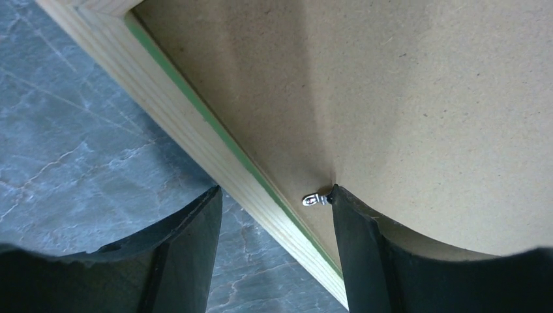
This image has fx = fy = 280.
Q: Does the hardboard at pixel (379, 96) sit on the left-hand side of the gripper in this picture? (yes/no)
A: no
